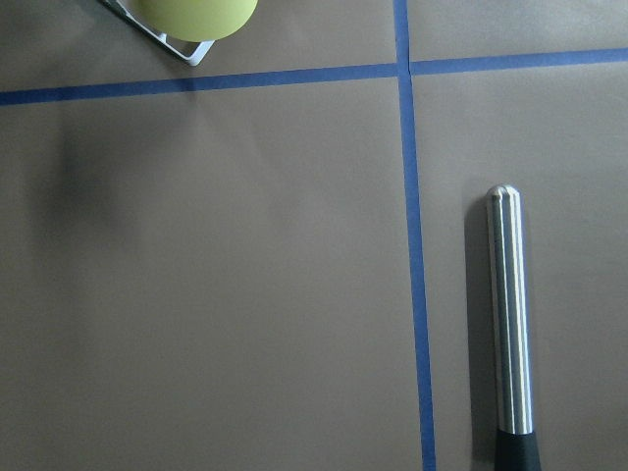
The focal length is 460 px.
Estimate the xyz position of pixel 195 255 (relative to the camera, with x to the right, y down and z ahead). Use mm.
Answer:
(-87, 13, 335)

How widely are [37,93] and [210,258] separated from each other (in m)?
0.175

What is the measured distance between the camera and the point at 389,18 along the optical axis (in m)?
0.332

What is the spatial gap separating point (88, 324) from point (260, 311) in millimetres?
127

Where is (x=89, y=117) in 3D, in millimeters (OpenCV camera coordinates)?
(-164, -88, 333)

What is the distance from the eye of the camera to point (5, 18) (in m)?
0.331

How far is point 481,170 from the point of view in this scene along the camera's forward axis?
1.095 feet

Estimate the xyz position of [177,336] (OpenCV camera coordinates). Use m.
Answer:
(-0.101, 0.072, 0.336)

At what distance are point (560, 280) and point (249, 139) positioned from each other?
9.85 inches

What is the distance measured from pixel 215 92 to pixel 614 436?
15.33 inches

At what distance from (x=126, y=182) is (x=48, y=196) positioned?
58 millimetres

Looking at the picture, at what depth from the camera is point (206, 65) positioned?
332 mm

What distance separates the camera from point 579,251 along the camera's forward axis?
0.335 meters

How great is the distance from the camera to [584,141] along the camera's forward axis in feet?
1.092

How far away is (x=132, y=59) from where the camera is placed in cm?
33.2

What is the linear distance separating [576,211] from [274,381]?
25.5cm

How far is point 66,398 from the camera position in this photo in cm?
33.7

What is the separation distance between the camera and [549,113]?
0.333 m
